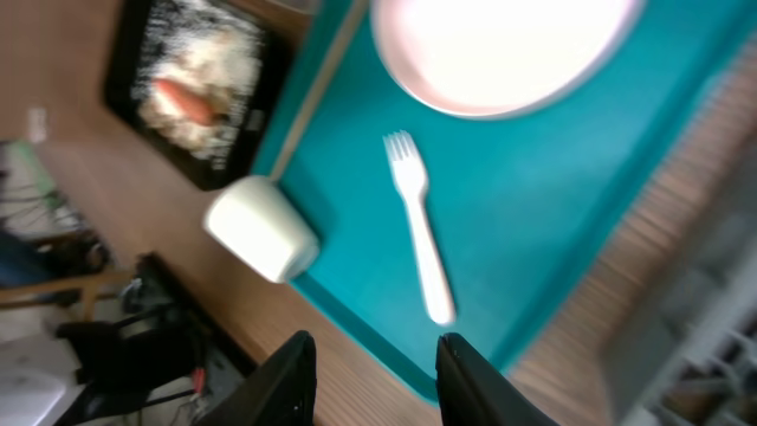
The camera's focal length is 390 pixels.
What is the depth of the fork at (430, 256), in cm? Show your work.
True size ~ 16.4 cm
Endpoints: (399, 133), (447, 323)
Size in pixels = sqrt((447 - 399)**2 + (323 - 133)**2) = 196 px
Distance from the camera = focal length * true size / size in pixels = 390 * 16.4 / 196 = 32.6 cm
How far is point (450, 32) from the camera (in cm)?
30.0
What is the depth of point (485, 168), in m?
0.296
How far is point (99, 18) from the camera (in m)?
0.576
